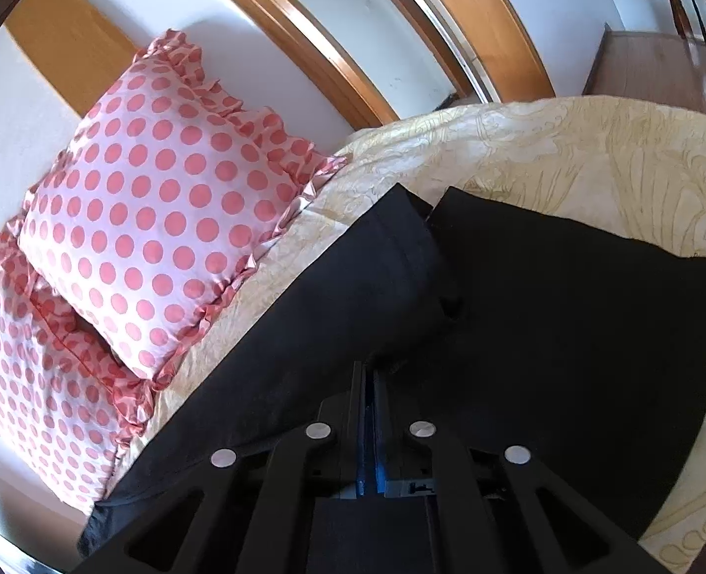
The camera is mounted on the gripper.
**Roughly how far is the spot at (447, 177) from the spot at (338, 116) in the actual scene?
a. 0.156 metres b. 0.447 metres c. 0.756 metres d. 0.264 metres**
b

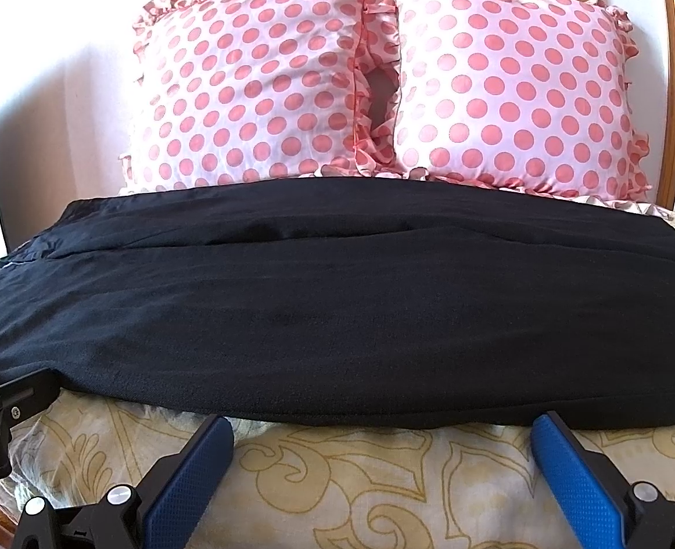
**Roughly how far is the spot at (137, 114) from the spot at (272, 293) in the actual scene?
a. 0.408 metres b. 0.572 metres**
b

